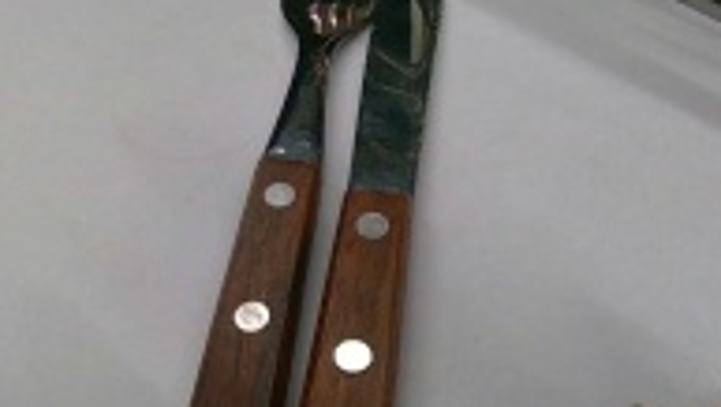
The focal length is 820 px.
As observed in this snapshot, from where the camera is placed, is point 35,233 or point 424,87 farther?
point 424,87

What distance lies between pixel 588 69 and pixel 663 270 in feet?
0.175

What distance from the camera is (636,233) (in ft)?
0.519

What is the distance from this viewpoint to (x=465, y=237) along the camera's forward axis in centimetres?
15.7

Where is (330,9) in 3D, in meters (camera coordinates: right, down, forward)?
(-0.008, -0.045, 0.194)

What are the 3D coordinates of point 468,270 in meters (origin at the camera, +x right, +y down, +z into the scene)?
(0.019, 0.012, 0.152)

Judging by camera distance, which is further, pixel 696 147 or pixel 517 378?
pixel 696 147

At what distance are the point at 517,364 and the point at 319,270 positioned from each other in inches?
1.50

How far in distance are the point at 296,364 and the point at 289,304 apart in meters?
0.011

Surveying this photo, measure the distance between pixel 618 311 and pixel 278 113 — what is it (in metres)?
0.079

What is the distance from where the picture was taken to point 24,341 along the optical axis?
0.457ft

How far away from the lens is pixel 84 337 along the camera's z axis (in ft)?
0.461

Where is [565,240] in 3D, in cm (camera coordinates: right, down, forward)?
(3.7, 0.7, 15.7)

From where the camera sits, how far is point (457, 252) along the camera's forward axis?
0.508 feet

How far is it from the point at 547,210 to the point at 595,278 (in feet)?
0.054

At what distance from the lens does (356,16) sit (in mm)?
193

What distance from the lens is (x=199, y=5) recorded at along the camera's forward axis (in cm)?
20.1

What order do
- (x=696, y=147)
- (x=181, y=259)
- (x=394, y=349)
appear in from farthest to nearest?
(x=696, y=147) > (x=181, y=259) > (x=394, y=349)

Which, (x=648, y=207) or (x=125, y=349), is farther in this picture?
(x=648, y=207)

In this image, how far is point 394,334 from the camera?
5.20 inches

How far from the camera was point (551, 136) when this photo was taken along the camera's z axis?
174 millimetres

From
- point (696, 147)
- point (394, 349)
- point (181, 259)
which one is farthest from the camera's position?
point (696, 147)

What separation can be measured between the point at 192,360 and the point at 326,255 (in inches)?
1.25
